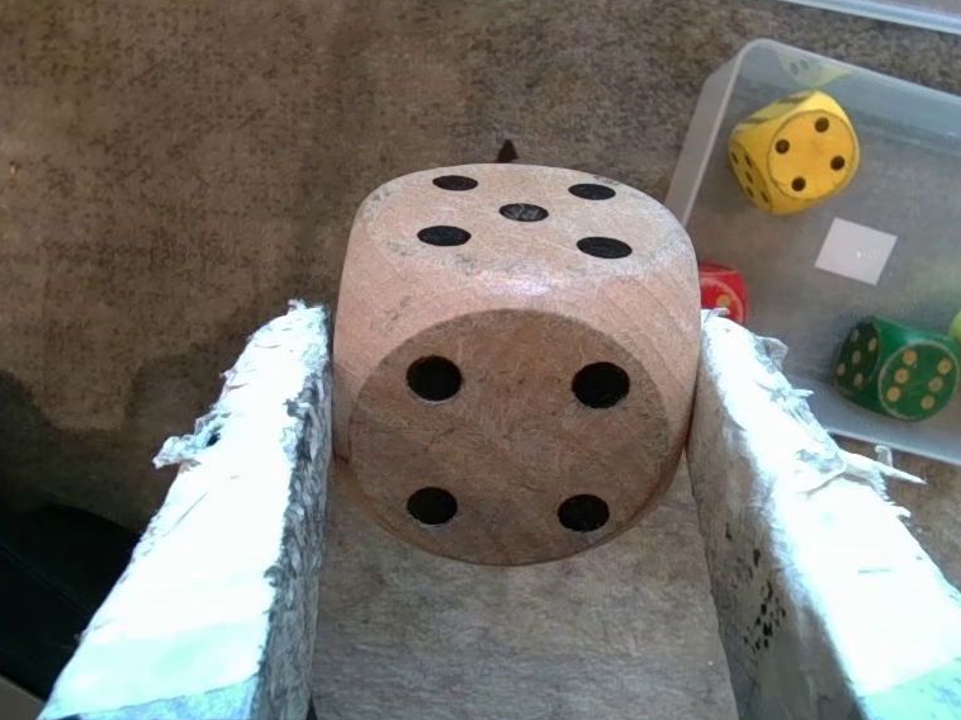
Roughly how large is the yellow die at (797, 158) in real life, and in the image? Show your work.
Real size ≈ 5.6 cm
Edge pixels: (770, 103), (819, 202)
Size in pixels = √((819 - 770)² + (202 - 103)²) = 110 px
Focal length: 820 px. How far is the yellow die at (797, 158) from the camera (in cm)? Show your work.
Depth = focal length × real size / size in pixels = 820 × 5.6 / 110 = 41.7 cm
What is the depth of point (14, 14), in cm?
45.3
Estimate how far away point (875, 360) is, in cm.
45.8
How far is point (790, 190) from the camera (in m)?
0.420
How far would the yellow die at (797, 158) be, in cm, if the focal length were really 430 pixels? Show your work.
Depth = focal length × real size / size in pixels = 430 × 5.6 / 110 = 21.9 cm
